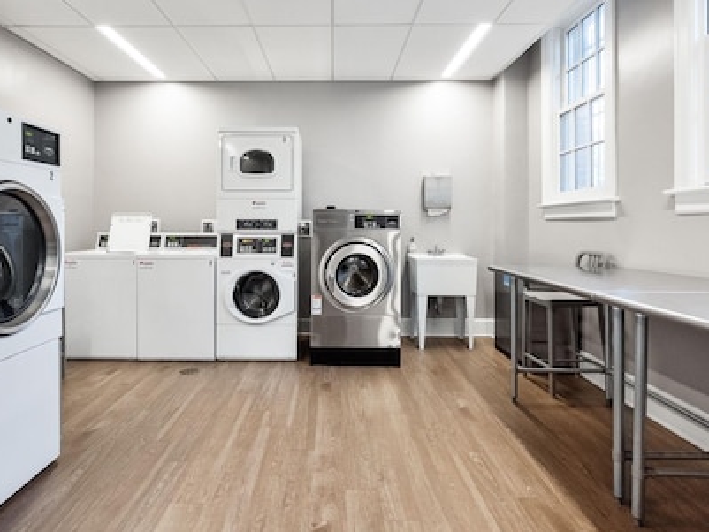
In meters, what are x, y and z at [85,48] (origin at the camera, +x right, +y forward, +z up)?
(-2.26, 3.31, 1.83)

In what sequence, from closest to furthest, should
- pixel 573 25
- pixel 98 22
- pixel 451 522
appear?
pixel 451 522
pixel 98 22
pixel 573 25

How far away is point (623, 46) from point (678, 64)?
1.82ft

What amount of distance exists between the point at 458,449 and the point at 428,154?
3010 millimetres

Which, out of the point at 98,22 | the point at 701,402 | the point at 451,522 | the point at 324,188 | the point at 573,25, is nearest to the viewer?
the point at 451,522

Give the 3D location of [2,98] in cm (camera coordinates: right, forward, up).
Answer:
(-269, 300, 128)

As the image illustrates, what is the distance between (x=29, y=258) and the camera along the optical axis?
1.74m

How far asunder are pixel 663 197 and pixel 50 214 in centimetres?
310

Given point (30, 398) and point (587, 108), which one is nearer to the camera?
point (30, 398)

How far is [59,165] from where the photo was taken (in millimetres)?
1821

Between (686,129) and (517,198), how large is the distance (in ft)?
6.25

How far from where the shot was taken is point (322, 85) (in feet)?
14.1

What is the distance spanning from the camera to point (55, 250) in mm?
1816

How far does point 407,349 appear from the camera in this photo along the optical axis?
4.07 m

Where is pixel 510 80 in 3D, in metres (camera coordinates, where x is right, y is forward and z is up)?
(1.50, 4.16, 1.83)

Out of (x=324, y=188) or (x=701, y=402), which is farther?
(x=324, y=188)

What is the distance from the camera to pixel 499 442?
7.52 feet

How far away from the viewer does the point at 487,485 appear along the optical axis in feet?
6.30

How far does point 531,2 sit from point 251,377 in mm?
3217

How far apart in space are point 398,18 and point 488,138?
1.87m

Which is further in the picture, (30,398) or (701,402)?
(701,402)

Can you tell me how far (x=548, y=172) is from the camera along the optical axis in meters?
3.80

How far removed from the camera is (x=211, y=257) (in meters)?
3.42
